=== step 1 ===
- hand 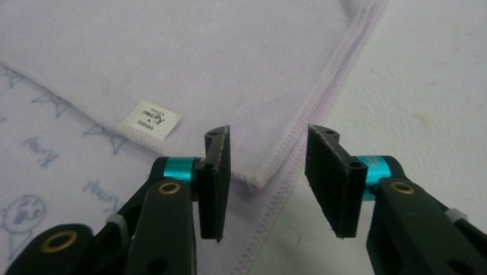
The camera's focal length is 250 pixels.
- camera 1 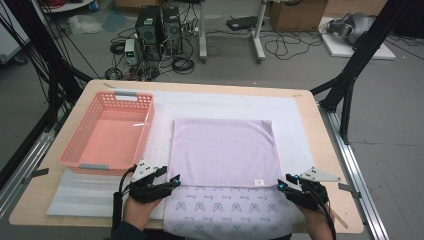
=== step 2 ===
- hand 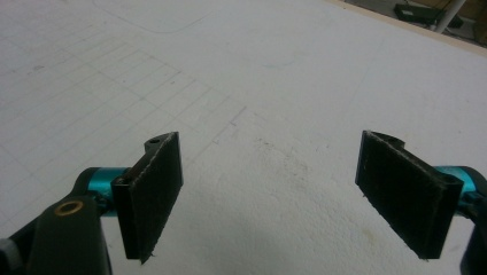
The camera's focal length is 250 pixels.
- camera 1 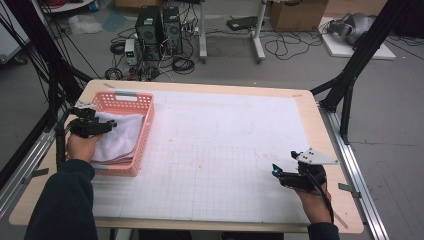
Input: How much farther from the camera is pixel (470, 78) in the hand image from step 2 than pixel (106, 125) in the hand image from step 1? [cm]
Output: 12.7 cm
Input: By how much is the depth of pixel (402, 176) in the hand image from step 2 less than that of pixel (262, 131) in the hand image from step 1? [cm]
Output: 6.5 cm
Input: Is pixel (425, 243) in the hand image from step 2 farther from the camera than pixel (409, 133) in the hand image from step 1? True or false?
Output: false
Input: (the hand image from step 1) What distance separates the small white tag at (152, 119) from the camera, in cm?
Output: 15.1 cm
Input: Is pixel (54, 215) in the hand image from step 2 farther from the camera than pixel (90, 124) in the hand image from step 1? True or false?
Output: false
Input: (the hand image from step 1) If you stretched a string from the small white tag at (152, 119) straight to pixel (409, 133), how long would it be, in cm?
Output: 14.7 cm
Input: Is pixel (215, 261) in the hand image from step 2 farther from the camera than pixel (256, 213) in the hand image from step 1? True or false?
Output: true
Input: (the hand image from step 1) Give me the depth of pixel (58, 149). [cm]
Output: 14.3 cm
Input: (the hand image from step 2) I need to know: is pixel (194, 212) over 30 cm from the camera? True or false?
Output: false
